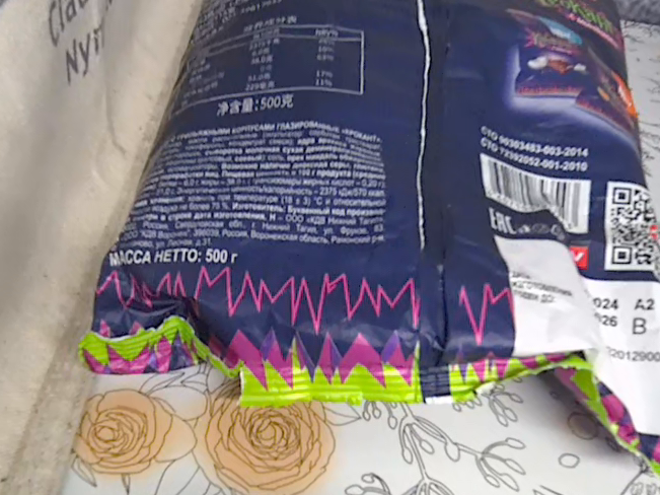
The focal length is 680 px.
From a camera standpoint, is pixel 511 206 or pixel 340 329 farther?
pixel 511 206

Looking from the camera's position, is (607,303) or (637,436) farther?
(607,303)

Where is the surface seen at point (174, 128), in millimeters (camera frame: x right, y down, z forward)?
(-50, -35, 218)

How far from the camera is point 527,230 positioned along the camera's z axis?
0.209 m

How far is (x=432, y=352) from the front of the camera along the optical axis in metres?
0.178

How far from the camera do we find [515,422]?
8.20 inches

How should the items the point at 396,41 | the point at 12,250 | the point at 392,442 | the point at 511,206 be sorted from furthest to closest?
the point at 396,41 > the point at 511,206 > the point at 392,442 > the point at 12,250

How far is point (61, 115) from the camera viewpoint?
200mm

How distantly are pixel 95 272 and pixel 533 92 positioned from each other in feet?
0.510

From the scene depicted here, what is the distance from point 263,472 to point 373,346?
4.5 cm

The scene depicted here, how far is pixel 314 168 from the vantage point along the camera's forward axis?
19.8 centimetres

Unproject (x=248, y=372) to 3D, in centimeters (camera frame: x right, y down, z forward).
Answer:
(-2.2, 3.2, 18.0)

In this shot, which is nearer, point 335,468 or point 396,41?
point 335,468

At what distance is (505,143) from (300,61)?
7.2 centimetres

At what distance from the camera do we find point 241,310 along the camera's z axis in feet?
0.585

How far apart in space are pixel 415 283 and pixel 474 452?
54 millimetres

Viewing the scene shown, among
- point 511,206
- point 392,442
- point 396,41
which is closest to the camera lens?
point 392,442

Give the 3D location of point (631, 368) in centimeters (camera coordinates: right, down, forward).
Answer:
(8.6, 3.4, 20.3)

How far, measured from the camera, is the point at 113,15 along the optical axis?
0.817 feet

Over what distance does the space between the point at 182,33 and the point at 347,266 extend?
7.12 inches

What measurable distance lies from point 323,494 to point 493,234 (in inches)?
3.32

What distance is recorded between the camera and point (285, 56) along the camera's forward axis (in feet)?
0.755

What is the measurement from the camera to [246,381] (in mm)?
181
